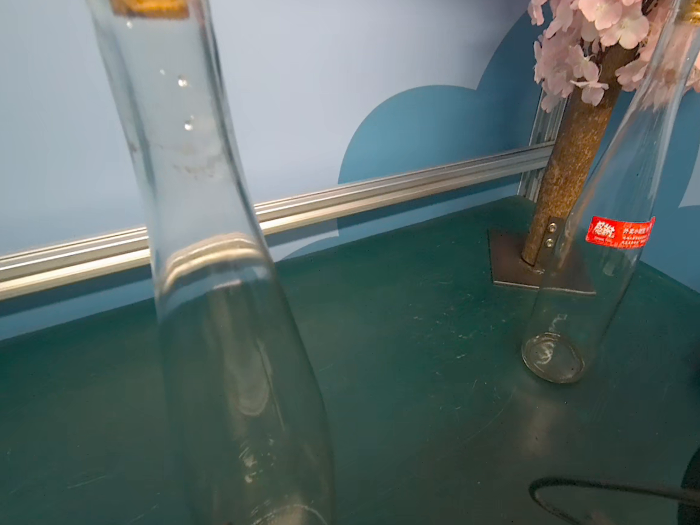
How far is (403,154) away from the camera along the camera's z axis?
62.8 cm

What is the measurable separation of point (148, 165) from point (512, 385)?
1.257ft

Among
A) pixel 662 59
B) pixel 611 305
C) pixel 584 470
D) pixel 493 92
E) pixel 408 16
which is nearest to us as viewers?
pixel 662 59

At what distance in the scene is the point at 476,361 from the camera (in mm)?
425

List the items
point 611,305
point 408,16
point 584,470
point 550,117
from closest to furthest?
point 584,470 → point 611,305 → point 408,16 → point 550,117

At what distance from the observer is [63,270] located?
441 millimetres

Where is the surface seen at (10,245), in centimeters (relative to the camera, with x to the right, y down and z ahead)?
(-32.9, -1.3, 45.8)

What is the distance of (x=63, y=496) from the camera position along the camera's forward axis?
321 mm

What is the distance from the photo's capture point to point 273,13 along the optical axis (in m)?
0.466

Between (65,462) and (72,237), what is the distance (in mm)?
228

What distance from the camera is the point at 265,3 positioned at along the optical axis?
459 mm

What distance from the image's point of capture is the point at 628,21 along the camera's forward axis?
1.171 ft

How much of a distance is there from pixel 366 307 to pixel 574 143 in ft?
1.030

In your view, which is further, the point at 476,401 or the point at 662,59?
the point at 476,401

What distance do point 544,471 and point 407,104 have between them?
472 millimetres

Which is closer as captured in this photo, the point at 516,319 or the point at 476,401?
the point at 476,401

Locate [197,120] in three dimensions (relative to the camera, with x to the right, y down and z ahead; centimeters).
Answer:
(-3.8, -3.4, 11.6)

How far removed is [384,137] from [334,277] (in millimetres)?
206

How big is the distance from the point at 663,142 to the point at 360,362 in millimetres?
325

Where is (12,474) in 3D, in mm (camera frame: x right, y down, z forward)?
(-252, 152, 337)

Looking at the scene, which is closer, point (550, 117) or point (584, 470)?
point (584, 470)

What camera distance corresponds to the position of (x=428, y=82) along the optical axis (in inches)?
23.30

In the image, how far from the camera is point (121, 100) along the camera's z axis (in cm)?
11.4
